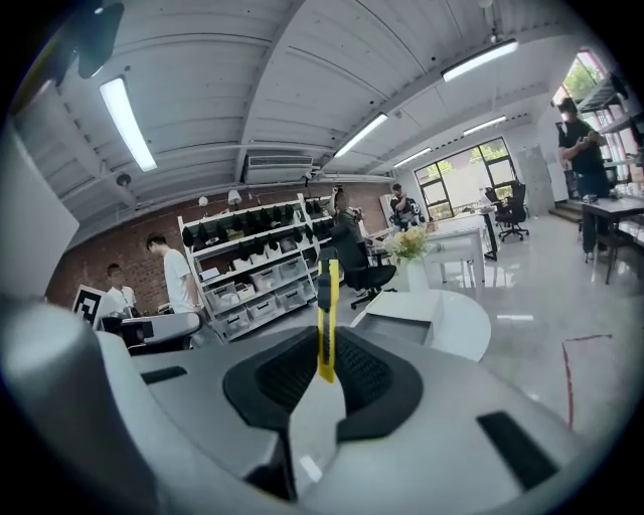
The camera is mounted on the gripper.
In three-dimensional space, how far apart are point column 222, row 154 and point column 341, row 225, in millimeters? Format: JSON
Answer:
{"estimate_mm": 2249}
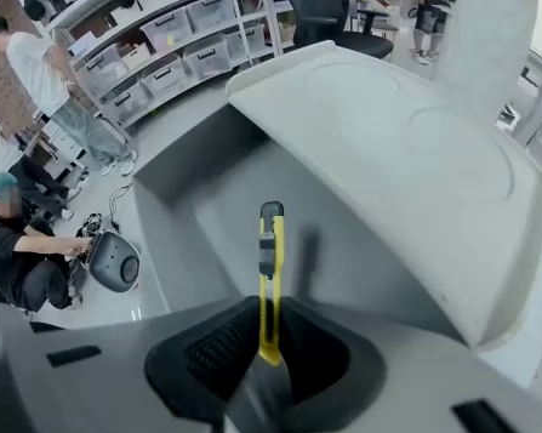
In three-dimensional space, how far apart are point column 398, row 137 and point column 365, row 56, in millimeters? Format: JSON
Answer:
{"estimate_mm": 124}
